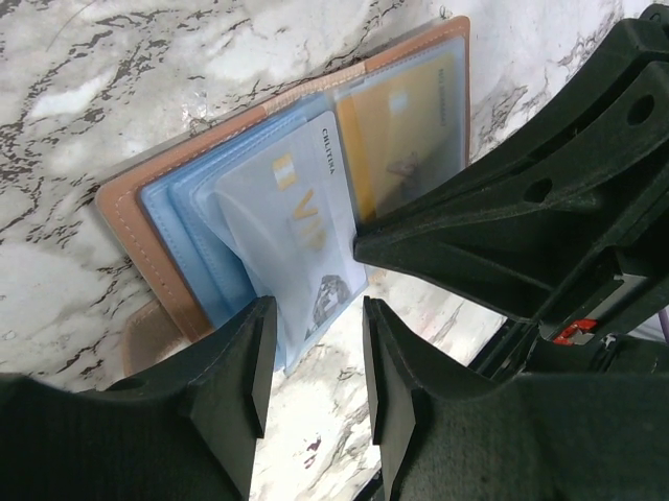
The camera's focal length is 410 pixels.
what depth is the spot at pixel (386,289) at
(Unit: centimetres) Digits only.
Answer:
22.5
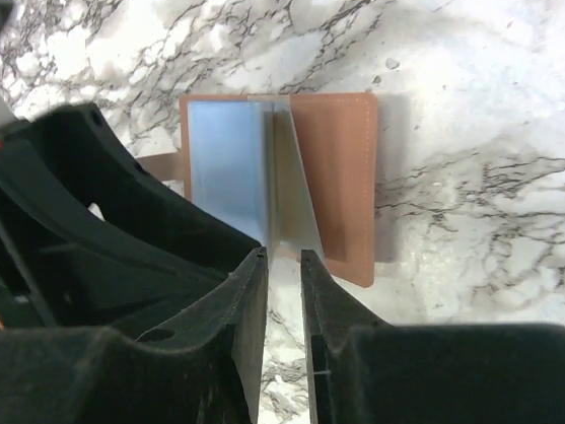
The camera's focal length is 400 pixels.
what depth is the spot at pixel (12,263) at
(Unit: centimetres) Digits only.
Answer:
15.0
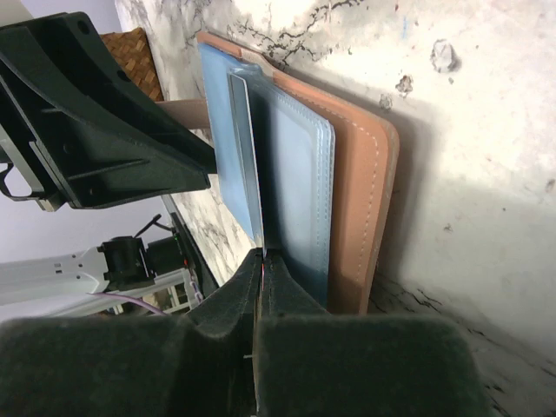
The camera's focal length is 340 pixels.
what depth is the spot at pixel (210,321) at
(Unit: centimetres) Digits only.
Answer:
7.3
